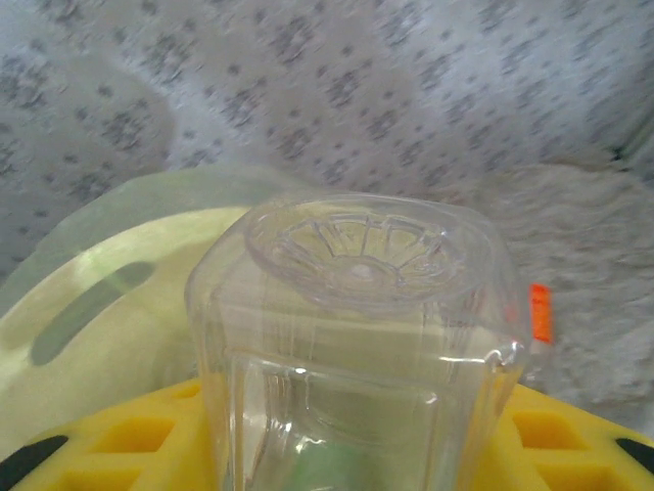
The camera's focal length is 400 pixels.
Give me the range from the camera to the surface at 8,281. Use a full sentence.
The distance between the lens and the surface at 8,281 is 22.1cm.
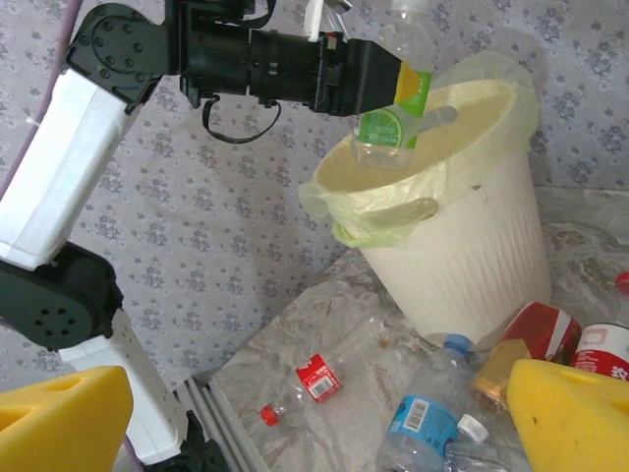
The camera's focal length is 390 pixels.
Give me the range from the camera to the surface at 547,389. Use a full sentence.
The distance between the lens and the surface at 547,389 is 7.9cm.
